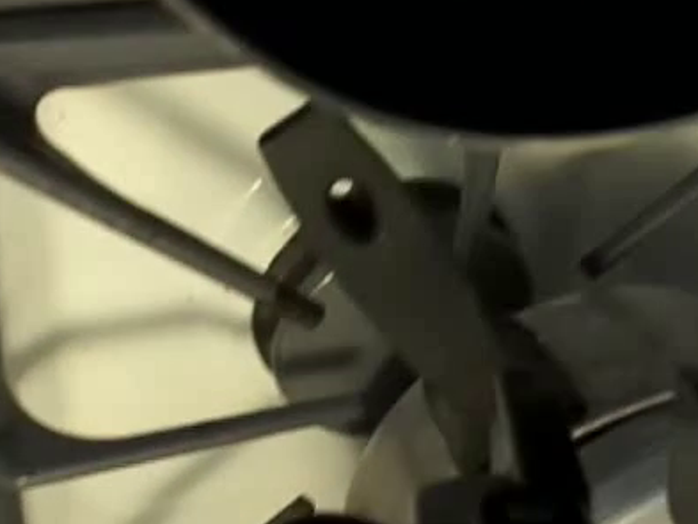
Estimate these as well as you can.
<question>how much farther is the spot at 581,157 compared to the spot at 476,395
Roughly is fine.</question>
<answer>9 centimeters</answer>
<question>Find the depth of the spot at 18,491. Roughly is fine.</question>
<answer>36 centimeters</answer>
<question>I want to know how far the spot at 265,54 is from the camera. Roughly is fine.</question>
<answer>18 centimeters</answer>
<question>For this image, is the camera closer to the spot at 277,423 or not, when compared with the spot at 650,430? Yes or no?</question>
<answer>no</answer>
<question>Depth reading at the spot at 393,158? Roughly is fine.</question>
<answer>35 centimeters</answer>
